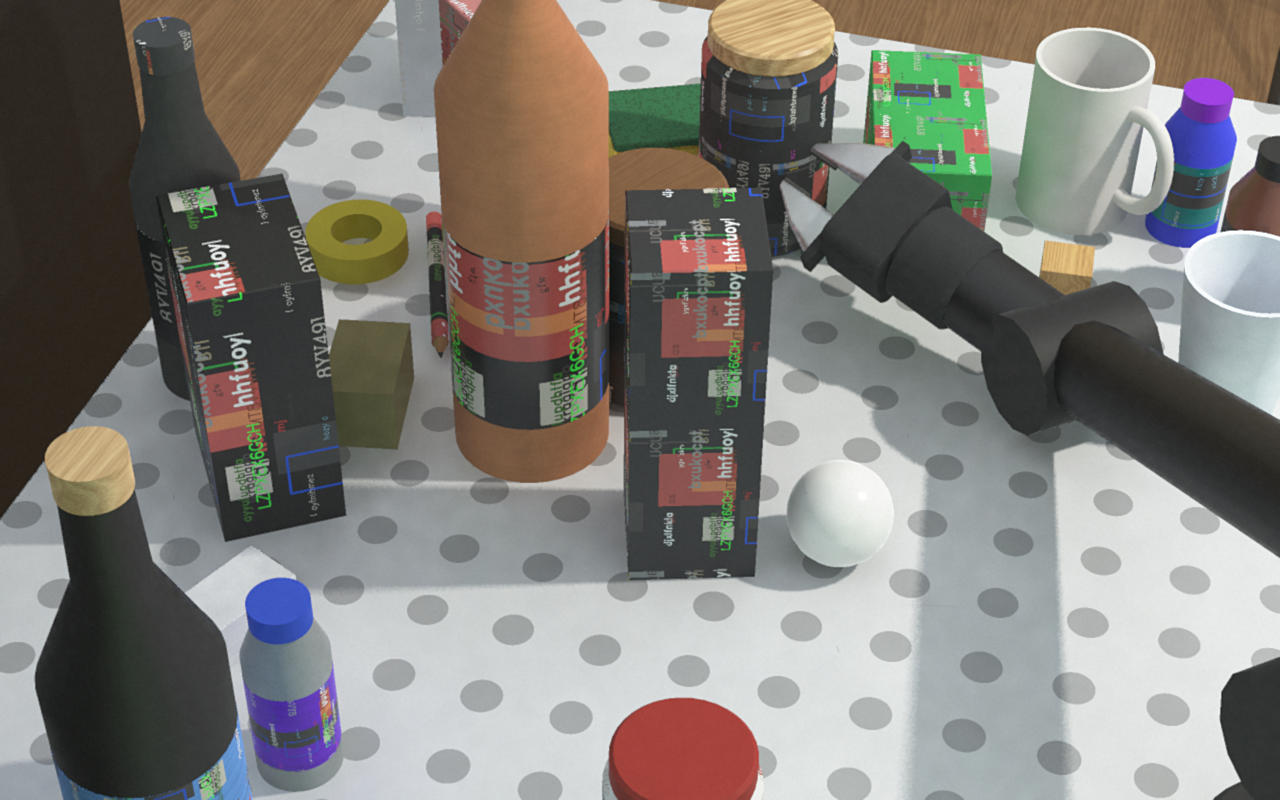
Question: The box located at x=694, y=380 vs the mug located at x=1089, y=133: is the first one farther from the camera?
Answer: no

Question: How far is the ball located at x=839, y=513 located from the box located at x=694, y=380?
Answer: 4.7 in

Question: Determine the distance from the bottle located at x=1196, y=165 to pixel x=573, y=459.
Answer: 17.2 in

Question: Checking: how far is the ball located at x=839, y=513 from my camera right now?
Answer: 45.5 in

Question: Compute the depth of the bottle located at x=1196, y=165 in camera coordinates.
Answer: 53.8 in

Question: Between the mug located at x=1089, y=133 and pixel x=1191, y=509, how far is it?
Answer: 10.4 in

